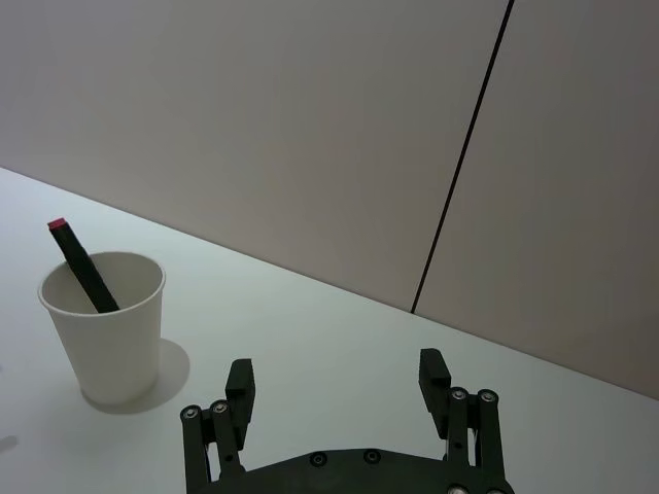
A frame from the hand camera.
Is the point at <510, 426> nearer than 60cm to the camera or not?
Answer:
Yes.
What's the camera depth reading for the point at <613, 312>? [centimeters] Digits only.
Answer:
43.1
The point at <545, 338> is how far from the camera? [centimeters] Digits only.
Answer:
47.6
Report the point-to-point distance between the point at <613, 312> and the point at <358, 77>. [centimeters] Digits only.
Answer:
36.9
